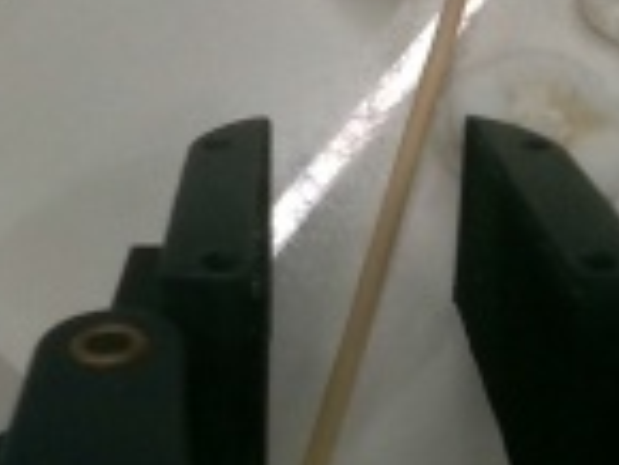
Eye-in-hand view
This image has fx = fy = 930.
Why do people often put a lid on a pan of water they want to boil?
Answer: To trap heat so it boils faster
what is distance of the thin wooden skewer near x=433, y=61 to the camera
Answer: The camera is 12.8 cm from the thin wooden skewer near x=433, y=61.
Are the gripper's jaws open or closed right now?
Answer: The jaws are open, with a clear gap between them.
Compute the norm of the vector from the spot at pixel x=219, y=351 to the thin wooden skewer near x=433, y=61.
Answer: approx 6.9 cm
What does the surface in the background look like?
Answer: It is a pale, whitish surface with a bright, shiny streak across it.
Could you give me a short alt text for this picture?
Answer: A thin wooden stick seen between the two dark jaws of a gripper, against a pale background.
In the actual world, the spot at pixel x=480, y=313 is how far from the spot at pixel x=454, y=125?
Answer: roughly 4.0 cm
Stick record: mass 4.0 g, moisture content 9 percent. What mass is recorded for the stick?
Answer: 4.0 g
